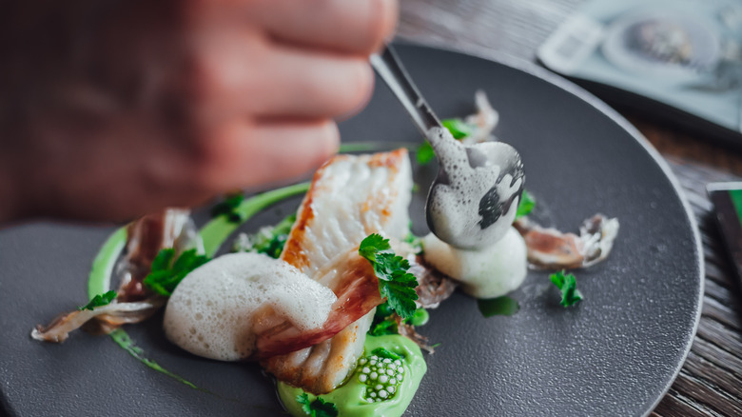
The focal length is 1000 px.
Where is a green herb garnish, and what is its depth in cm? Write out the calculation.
Pixel: (391, 274)
Edges: (369, 235), (412, 314)
Apparent span = √((412 - 369)² + (314 - 235)²) = 90 px
Real span ≈ 3.1 cm
Distance = focal length × real span / apparent span = 1000 × 3.1 / 90 = 34.4 cm
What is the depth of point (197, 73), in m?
0.233
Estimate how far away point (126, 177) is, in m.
0.241
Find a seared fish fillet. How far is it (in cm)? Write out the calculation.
Pixel: (330, 243)
Edges: (303, 387), (368, 155)
Apparent span = √((368 - 303)² + (387 - 155)²) = 241 px
Real span ≈ 9.2 cm
Distance = focal length × real span / apparent span = 1000 × 9.2 / 241 = 38.2 cm
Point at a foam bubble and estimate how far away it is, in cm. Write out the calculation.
Pixel: (238, 301)
Edges: (164, 322), (327, 287)
Apparent span = √((327 - 164)² + (322 - 287)²) = 167 px
Real span ≈ 5.9 cm
Distance = focal length × real span / apparent span = 1000 × 5.9 / 167 = 35.3 cm
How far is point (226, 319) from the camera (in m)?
0.352
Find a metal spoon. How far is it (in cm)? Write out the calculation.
Pixel: (461, 171)
Edges: (385, 49), (499, 238)
Apparent span = √((499 - 385)² + (238 - 49)²) = 221 px
Real span ≈ 7.9 cm
Distance = focal length × real span / apparent span = 1000 × 7.9 / 221 = 35.7 cm
